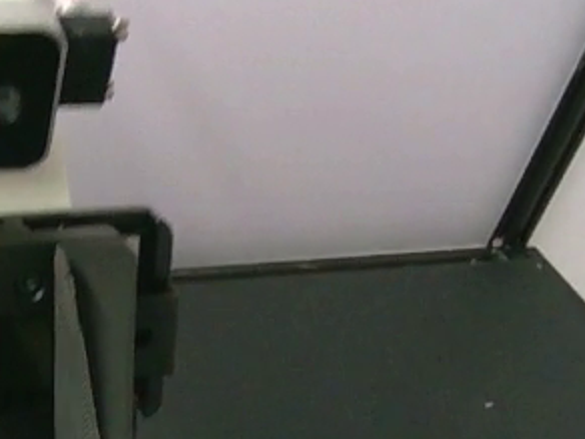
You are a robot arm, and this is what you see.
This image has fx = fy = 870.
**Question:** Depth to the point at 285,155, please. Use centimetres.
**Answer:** 88.4 centimetres.

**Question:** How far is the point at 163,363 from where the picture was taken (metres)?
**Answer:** 0.243 metres.

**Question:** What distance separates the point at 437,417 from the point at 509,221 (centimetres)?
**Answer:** 36.7 centimetres.

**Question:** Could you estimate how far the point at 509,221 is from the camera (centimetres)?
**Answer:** 106.6 centimetres.

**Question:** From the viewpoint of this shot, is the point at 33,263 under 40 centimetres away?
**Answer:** Yes.

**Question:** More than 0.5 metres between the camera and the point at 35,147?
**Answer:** No.

